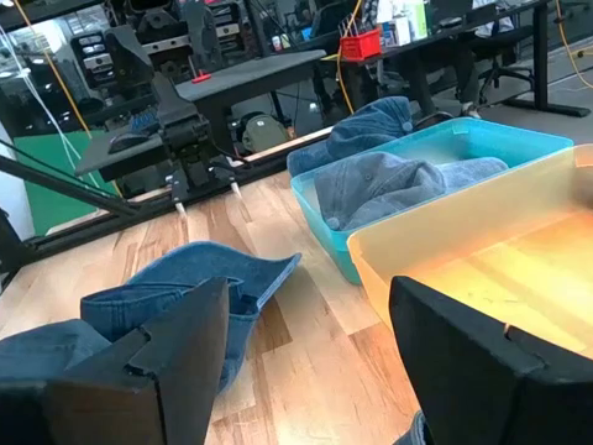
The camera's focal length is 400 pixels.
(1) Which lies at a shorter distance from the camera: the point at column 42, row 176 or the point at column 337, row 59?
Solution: The point at column 42, row 176
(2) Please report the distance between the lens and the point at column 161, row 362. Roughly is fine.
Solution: 6 cm
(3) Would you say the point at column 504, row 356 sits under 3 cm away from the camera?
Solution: No
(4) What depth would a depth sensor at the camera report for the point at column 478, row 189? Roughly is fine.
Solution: 37 cm
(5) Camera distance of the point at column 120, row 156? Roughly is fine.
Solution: 109 cm
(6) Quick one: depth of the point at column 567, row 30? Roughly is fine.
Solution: 391 cm
